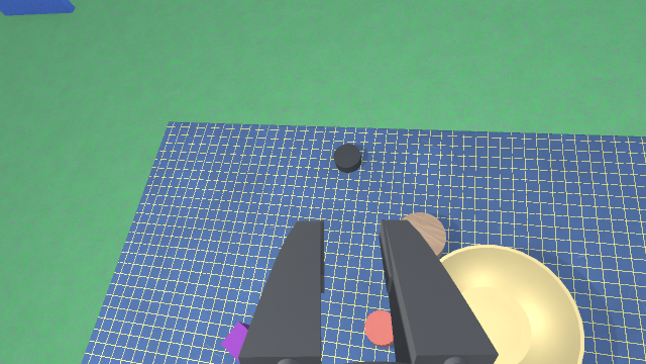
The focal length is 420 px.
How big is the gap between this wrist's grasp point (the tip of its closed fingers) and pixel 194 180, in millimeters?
427

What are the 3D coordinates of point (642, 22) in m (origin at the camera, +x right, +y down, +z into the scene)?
(1.017, -0.506, 1.325)

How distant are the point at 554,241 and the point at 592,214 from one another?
1.90 inches

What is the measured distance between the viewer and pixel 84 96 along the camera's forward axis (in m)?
1.682

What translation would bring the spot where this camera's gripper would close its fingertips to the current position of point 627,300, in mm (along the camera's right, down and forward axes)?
(269, 93, 239)

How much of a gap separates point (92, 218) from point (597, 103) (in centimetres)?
164.9

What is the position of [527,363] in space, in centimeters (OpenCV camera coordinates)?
(18.2, 16.1, 36.9)

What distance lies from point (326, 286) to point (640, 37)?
1.427 meters

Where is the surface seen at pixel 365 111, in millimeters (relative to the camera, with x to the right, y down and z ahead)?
(143, -234, 1385)

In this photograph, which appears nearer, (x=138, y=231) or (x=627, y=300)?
(x=627, y=300)

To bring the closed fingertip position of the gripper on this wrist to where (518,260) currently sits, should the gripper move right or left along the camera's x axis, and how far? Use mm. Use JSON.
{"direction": "right", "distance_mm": 172}

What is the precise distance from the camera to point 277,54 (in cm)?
157.5

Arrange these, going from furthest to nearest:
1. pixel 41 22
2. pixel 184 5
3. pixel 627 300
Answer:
pixel 41 22
pixel 184 5
pixel 627 300

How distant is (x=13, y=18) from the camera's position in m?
2.013

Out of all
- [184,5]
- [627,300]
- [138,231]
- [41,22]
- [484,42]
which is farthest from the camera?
[41,22]

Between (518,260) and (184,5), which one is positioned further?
(184,5)

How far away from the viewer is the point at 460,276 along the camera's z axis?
0.405 meters

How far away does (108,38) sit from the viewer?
1.808 meters

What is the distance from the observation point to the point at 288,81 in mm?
1507

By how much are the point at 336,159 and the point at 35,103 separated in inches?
68.96

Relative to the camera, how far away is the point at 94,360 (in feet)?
1.495

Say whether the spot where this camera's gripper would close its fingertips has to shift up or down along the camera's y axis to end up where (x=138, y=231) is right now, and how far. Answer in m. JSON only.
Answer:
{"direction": "down", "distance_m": 0.045}

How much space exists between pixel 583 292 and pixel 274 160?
35.7 cm

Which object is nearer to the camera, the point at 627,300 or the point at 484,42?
the point at 627,300

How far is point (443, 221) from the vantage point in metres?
0.446

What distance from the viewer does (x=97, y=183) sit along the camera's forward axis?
58.16 inches

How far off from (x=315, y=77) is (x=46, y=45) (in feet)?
4.257
